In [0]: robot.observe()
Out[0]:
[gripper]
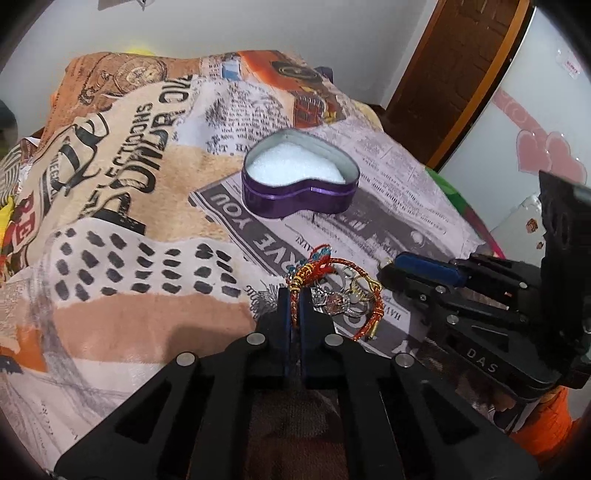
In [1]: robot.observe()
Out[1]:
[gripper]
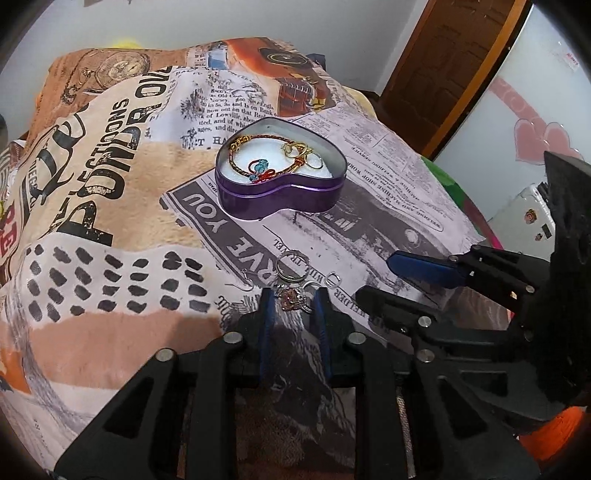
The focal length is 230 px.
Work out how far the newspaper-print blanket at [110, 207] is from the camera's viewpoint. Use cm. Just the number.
11.1
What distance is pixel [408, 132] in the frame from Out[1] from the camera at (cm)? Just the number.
166.1
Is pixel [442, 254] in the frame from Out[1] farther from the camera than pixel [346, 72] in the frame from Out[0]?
no
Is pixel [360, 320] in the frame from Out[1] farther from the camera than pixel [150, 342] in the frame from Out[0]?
yes
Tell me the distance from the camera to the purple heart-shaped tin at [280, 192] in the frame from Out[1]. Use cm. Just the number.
15.9
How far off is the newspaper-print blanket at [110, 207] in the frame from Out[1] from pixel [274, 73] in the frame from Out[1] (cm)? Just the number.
48.9
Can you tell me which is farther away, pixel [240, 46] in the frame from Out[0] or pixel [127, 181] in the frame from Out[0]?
pixel [240, 46] in the frame from Out[0]
